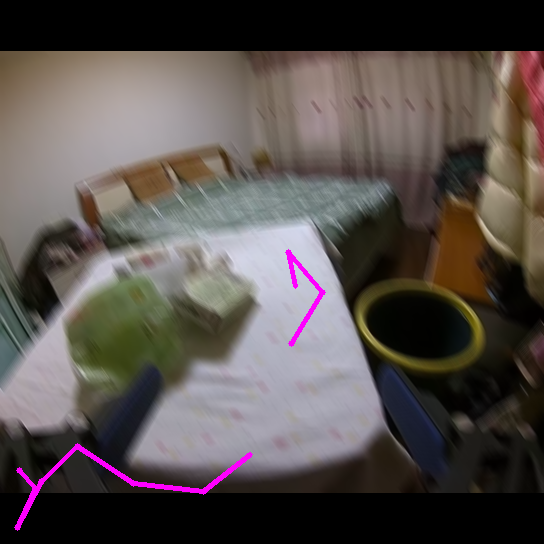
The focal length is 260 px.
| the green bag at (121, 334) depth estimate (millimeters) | 253 |
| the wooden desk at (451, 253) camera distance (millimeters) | 871 |
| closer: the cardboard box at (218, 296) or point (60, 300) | cardboard box at (218, 296) |
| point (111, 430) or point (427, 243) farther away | point (427, 243) |
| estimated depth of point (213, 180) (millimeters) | 2729 |
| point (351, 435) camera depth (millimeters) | 199 |
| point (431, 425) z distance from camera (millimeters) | 63 |
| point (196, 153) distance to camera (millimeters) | 2881 |
